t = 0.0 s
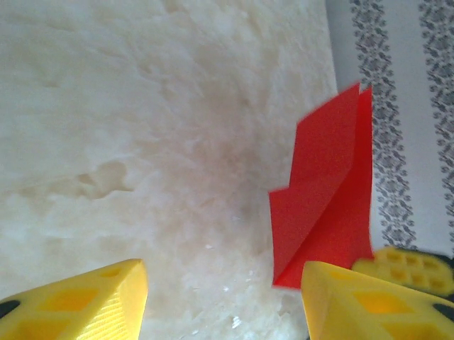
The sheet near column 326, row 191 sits 23.9 cm from the camera.
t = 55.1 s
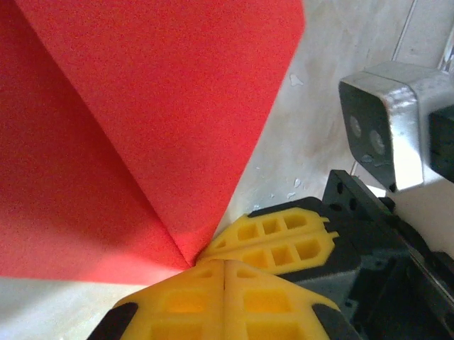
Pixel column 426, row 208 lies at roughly 11.6 cm from the camera.
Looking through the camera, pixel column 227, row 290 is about 7.0 cm away.
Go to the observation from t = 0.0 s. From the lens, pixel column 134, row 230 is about 23.0 cm away.
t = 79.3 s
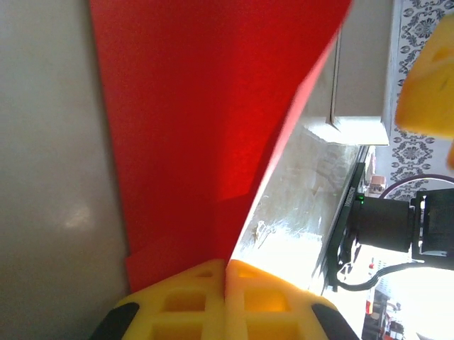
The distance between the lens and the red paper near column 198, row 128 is 7.5 cm.
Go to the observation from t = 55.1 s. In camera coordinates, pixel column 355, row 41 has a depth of 20.8 cm.
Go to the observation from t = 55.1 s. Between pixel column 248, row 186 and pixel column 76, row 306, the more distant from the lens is pixel column 248, row 186.
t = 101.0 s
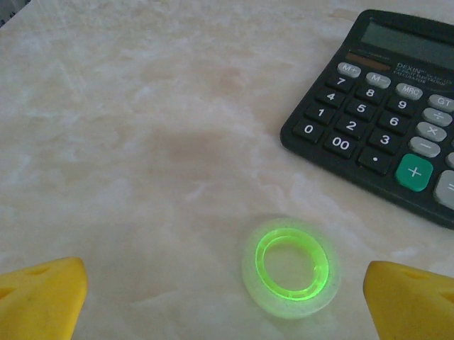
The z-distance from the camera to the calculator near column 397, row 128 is 17.6 cm.
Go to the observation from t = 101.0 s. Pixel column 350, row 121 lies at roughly 18.2 cm from the camera.
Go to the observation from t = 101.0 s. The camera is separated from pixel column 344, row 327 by 12.7 cm.
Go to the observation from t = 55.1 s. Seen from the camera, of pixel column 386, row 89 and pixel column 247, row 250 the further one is pixel column 247, row 250.
